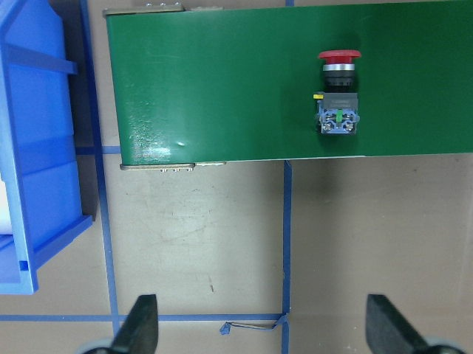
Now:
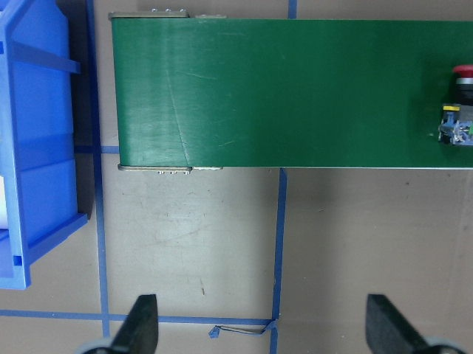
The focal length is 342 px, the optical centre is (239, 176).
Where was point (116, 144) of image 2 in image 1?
[117, 144]
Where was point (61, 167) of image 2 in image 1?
[63, 169]
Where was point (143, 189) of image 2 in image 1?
[147, 188]
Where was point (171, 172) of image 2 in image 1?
[174, 169]
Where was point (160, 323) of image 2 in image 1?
[167, 322]
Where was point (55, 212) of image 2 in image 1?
[59, 215]
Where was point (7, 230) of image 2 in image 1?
[11, 236]
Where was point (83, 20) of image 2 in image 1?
[77, 20]
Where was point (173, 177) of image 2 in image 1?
[176, 174]
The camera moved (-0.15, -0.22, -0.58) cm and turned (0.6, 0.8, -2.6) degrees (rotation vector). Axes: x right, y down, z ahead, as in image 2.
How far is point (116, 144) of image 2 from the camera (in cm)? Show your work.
Same point in image 1: (117, 144)
Lens distortion: small
Without the rotation = (117, 144) rotated by (-0.6, -0.8, 2.6) degrees = (113, 142)
Parallax in x = 113 - 116 = -3 px, too small to triangulate
Estimated depth ≈ 43.6 cm
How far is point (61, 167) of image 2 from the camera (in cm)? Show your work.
Same point in image 1: (63, 169)
Lens distortion: small
Without the rotation = (63, 169) rotated by (-0.6, -0.8, 2.6) degrees = (57, 164)
Parallax in x = 57 - 61 = -4 px, too small to triangulate
Estimated depth ≈ 39.9 cm
